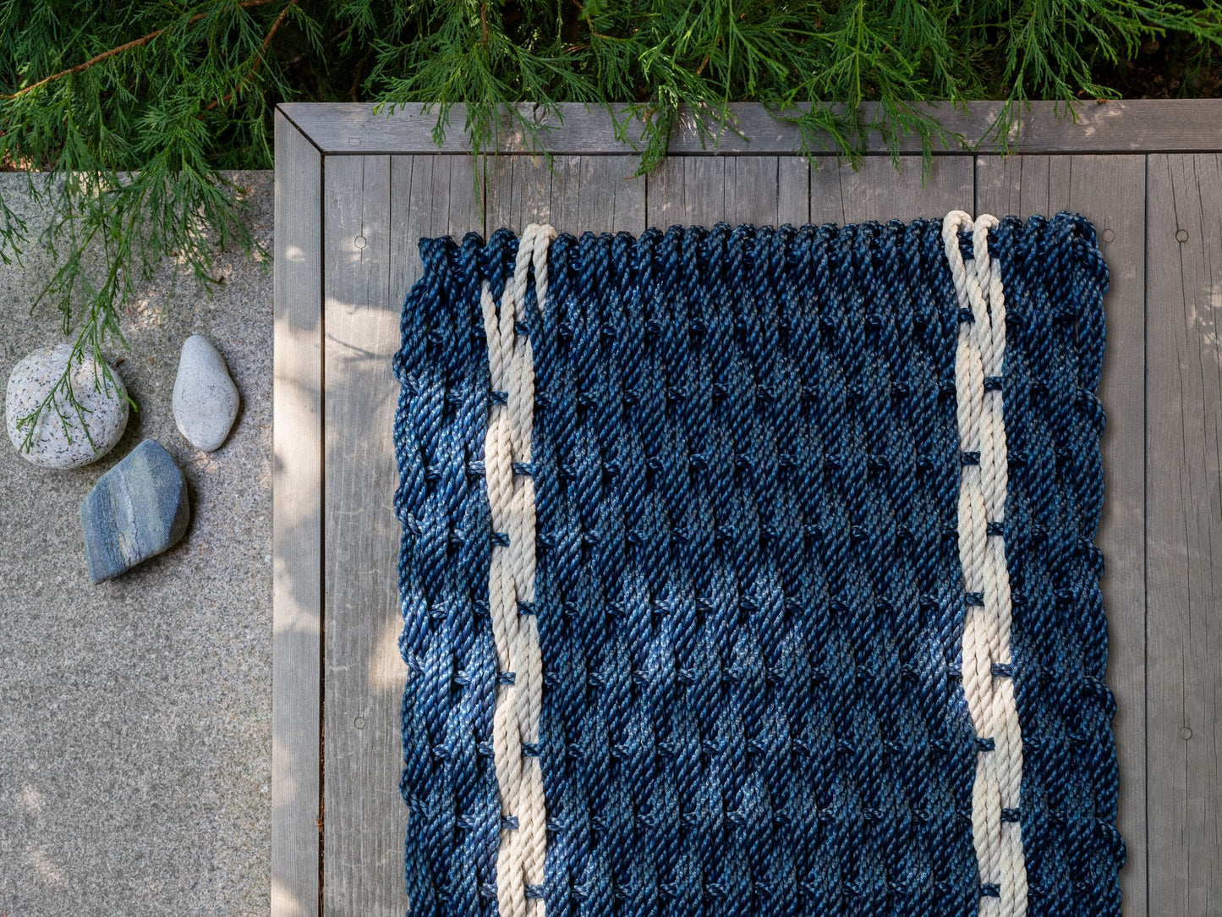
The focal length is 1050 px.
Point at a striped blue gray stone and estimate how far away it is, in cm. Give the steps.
Position in the image: (134, 511)
Edge pixels: (92, 579), (169, 453)
Apparent span = √((169 - 92)² + (579 - 453)²) = 148 px
True span ≈ 13.5 cm
Depth = focal length × true span / apparent span = 1050 × 13.5 / 148 = 95.8 cm
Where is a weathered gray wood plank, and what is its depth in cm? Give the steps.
Position in the image: (565, 194)
Edge pixels: (488, 189), (644, 197)
Apparent span = √((644 - 488)² + (197 - 189)²) = 156 px
True span ≈ 12.7 cm
Depth = focal length × true span / apparent span = 1050 × 12.7 / 156 = 85.5 cm
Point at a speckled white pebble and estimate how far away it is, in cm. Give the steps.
Position in the image: (203, 395)
Edge pixels: (198, 334), (208, 452)
Apparent span = √((208 - 198)² + (452 - 334)²) = 118 px
True span ≈ 10.9 cm
Depth = focal length × true span / apparent span = 1050 × 10.9 / 118 = 97.0 cm
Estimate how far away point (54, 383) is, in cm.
96.7
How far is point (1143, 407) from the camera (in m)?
0.842
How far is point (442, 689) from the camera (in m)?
0.813
